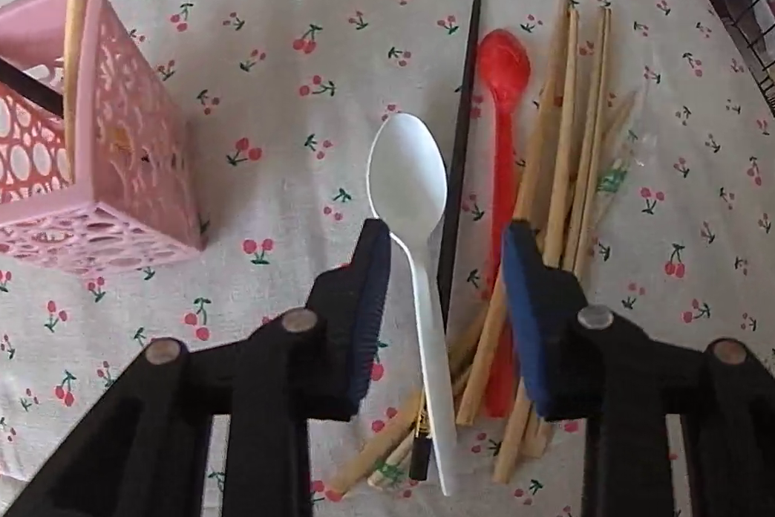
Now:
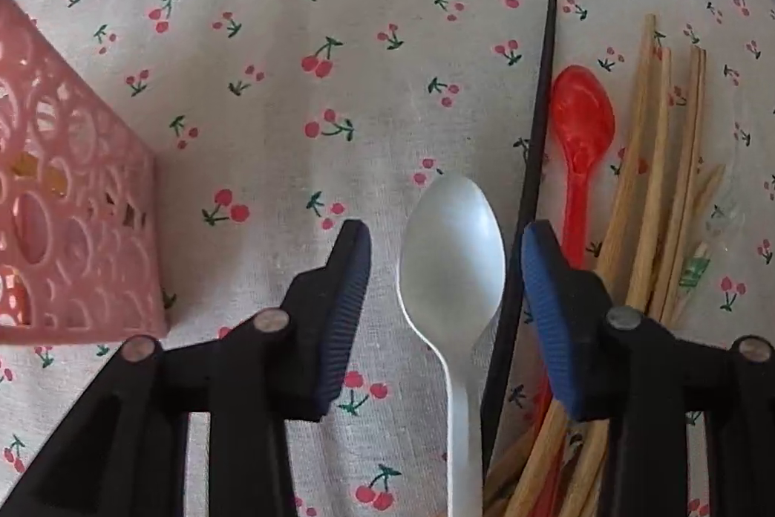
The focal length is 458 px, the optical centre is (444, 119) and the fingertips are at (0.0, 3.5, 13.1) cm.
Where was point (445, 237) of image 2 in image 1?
[404, 155]
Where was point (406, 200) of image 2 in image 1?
[376, 135]
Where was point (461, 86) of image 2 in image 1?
[413, 52]
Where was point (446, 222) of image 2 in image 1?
[404, 145]
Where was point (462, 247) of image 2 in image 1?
[416, 162]
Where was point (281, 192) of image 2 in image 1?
[284, 136]
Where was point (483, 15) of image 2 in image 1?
out of view
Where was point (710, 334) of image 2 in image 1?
[635, 234]
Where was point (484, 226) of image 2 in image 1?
[431, 146]
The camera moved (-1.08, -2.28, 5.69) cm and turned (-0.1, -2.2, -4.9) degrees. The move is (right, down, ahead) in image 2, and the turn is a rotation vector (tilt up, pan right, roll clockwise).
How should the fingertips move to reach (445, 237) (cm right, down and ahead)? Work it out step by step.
Same point in image 1: (404, 155)
Lens distortion: small
With the camera's turn undone = (404, 155) rotated by (0.1, 2.2, 4.9) degrees = (419, 151)
Disparity in y = 151 - 237 = -86 px
Pixels from centre = 151 - 119 = 32 px
Depth = (focal length × move down - pixels from centre × move ahead) / disparity = (458 × (-2.28) - 32 × 5.69) / (-86) = (-1044.24 - 182.08) / (-86) = -1226.32 / (-86) = 14.3 cm
Right of the camera = (x - centre x) × depth / focal length = (445 - 444) × 14.3 / 458 = 0.0 cm
Down from the camera = (y - centre y) × depth / focal length = (237 - 119) × 14.3 / 458 = 3.7 cm
Offset = (right, down, depth) - fingertips = (0.0, 3.7, 14.3) - (0.0, 3.5, 13.1) = (0.0, 0.2, 1.2) cm
If I closed now, would that point be between the fingertips? maybe
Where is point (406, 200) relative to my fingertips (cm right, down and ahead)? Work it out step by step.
Same point in image 1: (376, 135)
Lens distortion: small
With the camera's turn undone = (376, 135) rotated by (0.1, 2.2, 4.9) degrees = (393, 129)
Disparity in y = 129 - 200 = -71 px
Pixels from centre = 129 - 119 = 10 px
Depth = (focal length × move down - pixels from centre × move ahead) / disparity = (458 × (-2.28) - 10 × 5.69) / (-71) = (-1044.24 - 56.9) / (-71) = -1101.14 / (-71) = 15.5 cm
Right of the camera = (x - centre x) × depth / focal length = (406 - 444) × 15.5 / 458 = -1.3 cm
Down from the camera = (y - centre y) × depth / focal length = (200 - 119) × 15.5 / 458 = 2.7 cm
Offset = (right, down, depth) - fingertips = (-1.3, 2.7, 15.5) - (0.0, 3.5, 13.1) = (-1.3, -0.8, 2.4) cm
If I closed now, would that point be between the fingertips? no
